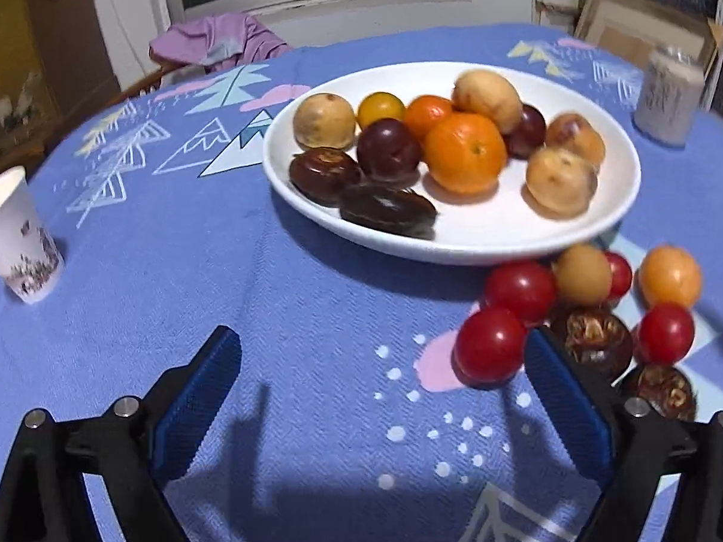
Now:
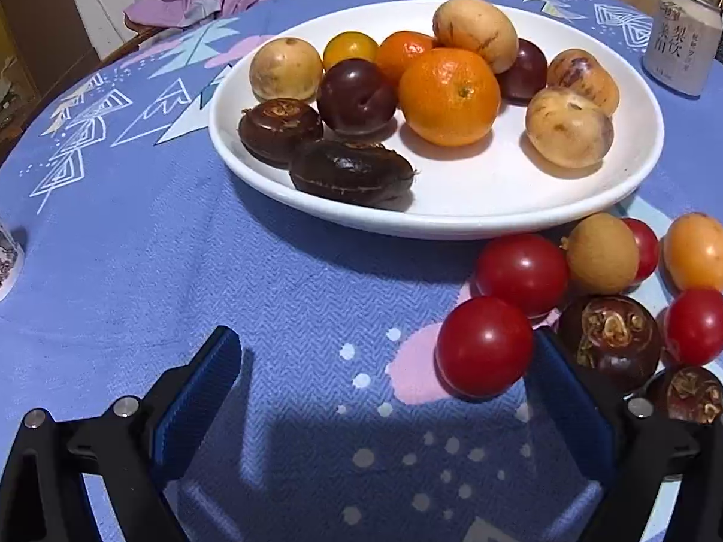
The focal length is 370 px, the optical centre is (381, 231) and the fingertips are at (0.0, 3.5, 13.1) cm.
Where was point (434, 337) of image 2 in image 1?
[452, 341]
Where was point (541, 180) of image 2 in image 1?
[536, 221]
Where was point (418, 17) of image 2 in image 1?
[437, 79]
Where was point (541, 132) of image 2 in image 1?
[537, 183]
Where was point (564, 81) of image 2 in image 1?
[559, 140]
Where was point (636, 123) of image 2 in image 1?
[618, 174]
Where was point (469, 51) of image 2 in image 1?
[482, 115]
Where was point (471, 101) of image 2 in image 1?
[482, 158]
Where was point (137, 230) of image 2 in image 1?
[186, 250]
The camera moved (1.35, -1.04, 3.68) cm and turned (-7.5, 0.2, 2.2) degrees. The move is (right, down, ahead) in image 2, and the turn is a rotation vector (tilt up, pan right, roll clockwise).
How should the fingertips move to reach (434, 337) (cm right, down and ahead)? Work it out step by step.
Same point in image 1: (452, 341)
Lens distortion: small
Corrected for the turn = (452, 341) rotated by (7.5, -0.2, -2.2) degrees = (452, 287)
Parallax in y = 287 − 337 = -50 px
Pixels from centre = 287 − 231 = 56 px
Depth = (focal length × move down − pixels from centre × move ahead) / parallax = (370 × (-1.04) − 56 × 3.68) / (-50) = (-384.8 − 206.08) / (-50) = -590.88 / (-50) = 11.8 cm
Right of the camera = (x − centre x) × depth / focal length = (434 − 381) × 11.8 / 370 = 1.7 cm
Down from the camera = (y − centre y) × depth / focal length = (337 − 231) × 11.8 / 370 = 3.4 cm
Offset = (right, down, depth) − fingertips = (1.7, 3.4, 11.8) − (0.0, 3.5, 13.1) = (1.7, -0.1, -1.3) cm
Between the fingers? yes
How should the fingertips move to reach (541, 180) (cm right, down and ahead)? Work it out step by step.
Same point in image 1: (536, 221)
Lens distortion: too large to triangulate
Depth ≈ 15.8 cm
Right of the camera ≈ 7.4 cm
Down from the camera ≈ -2.3 cm
Offset = (right, down, depth) − fingertips = (7.4, -2.3, 15.8) − (0.0, 3.5, 13.1) = (7.4, -5.8, 2.7) cm
Between the fingers? no
